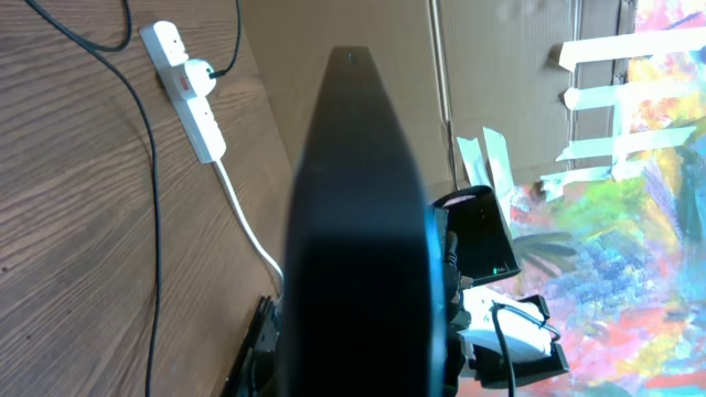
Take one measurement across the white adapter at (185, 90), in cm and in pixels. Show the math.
Actual size ≈ 6.6 cm
Endpoints: (169, 98), (211, 78)
Size in pixels = √((211 - 169)² + (98 - 78)²) = 47 px
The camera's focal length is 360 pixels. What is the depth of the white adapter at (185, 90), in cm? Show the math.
Distance = focal length · actual size / size in pixels = 360 · 6.6 / 47 = 50.6 cm
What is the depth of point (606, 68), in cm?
86.8
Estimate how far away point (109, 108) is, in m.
0.41
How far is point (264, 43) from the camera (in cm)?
84.4
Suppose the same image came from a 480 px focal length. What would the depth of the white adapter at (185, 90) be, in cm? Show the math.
Distance = focal length · actual size / size in pixels = 480 · 6.6 / 47 = 67.4 cm
